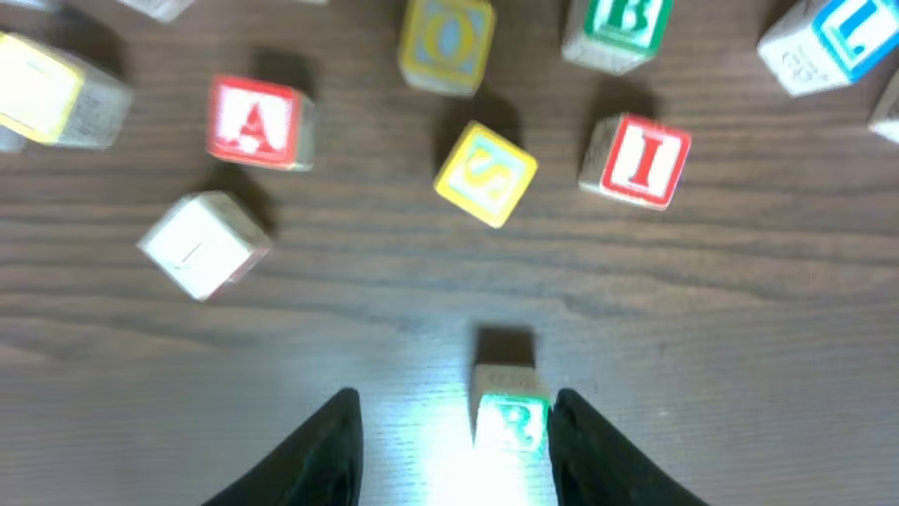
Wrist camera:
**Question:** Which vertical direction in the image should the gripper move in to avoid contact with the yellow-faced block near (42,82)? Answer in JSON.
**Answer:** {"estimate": "down"}

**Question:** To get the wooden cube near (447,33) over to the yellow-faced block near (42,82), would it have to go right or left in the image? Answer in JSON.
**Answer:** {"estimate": "left"}

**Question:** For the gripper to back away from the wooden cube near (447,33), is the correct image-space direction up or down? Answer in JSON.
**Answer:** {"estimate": "down"}

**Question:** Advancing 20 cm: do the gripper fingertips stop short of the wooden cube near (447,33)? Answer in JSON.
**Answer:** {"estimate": false}

